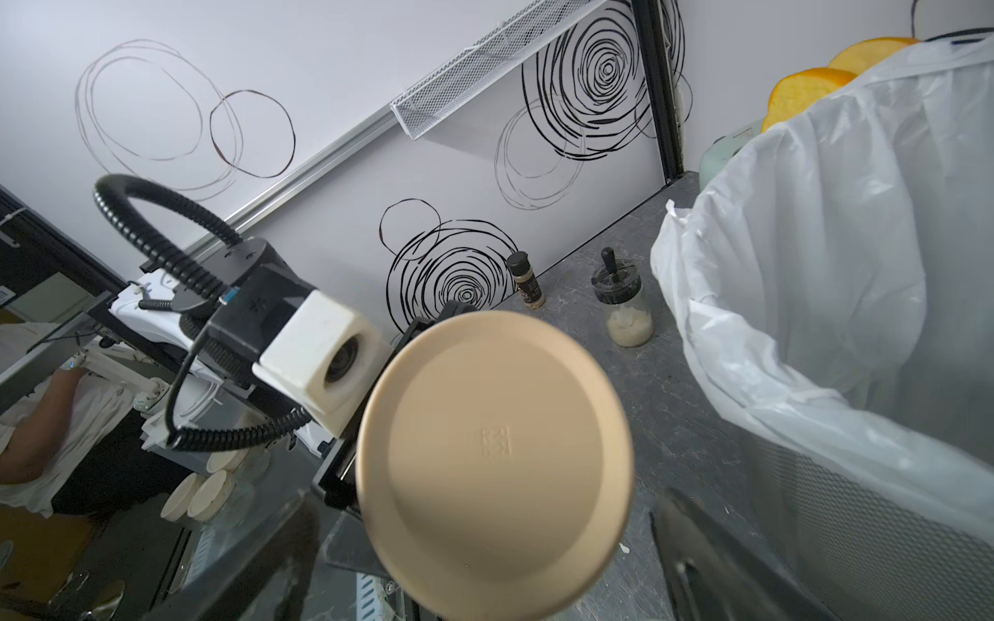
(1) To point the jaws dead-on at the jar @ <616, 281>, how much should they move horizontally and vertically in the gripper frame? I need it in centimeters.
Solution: right: 16.8; down: 8.7
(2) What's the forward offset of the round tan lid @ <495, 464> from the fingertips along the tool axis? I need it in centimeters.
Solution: 0.7
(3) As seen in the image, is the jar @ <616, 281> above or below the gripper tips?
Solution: above
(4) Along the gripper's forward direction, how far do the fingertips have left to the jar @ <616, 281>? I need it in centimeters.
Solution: 36.7
